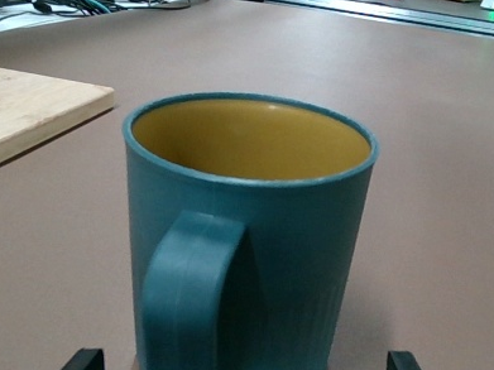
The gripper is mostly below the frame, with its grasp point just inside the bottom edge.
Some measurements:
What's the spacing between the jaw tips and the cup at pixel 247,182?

Roughly 7.1 cm

